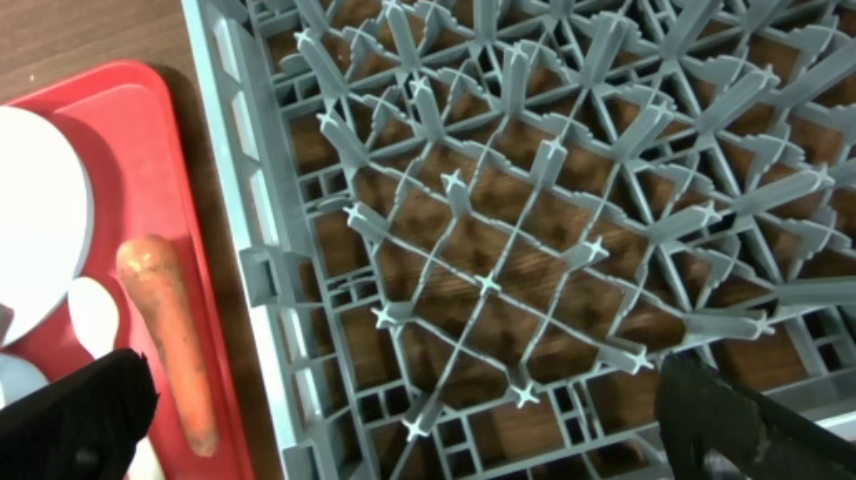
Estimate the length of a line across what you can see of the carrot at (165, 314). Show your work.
True size ≈ 14.0 cm
Endpoints: (138, 240), (215, 447)
Size in pixels = √((215 - 138)² + (447 - 240)²) = 221 px
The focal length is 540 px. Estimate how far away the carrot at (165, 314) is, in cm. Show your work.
Distance = focal length · true size / size in pixels = 540 · 14.0 / 221 = 34.2 cm
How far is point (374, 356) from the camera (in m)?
0.34
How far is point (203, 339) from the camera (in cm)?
35.5
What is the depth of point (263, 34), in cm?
38.9
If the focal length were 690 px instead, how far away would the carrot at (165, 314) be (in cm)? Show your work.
Distance = focal length · true size / size in pixels = 690 · 14.0 / 221 = 43.7 cm
